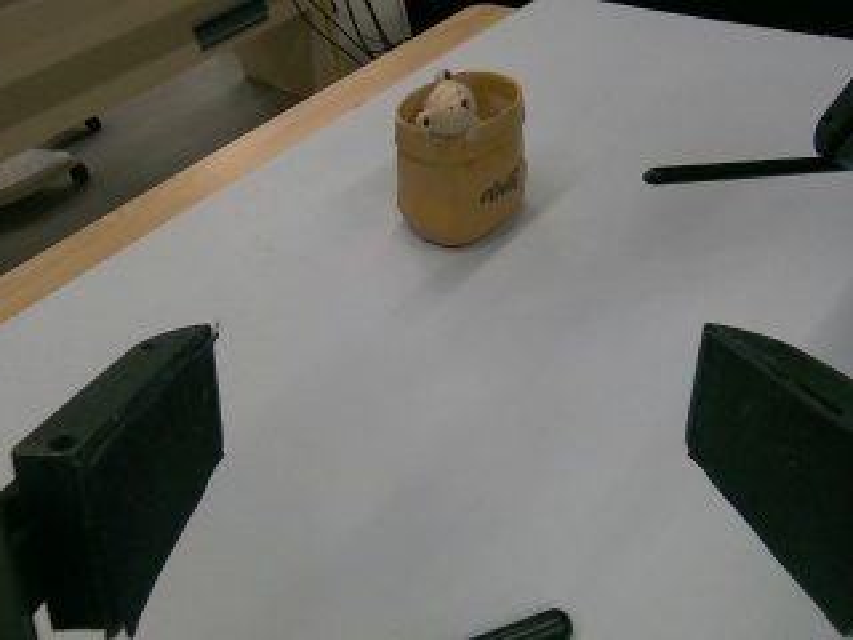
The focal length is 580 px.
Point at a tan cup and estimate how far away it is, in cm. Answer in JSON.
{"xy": [462, 180], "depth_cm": 33.0}
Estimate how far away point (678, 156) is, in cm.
39.2
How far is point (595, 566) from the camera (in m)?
0.226
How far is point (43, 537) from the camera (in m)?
0.063
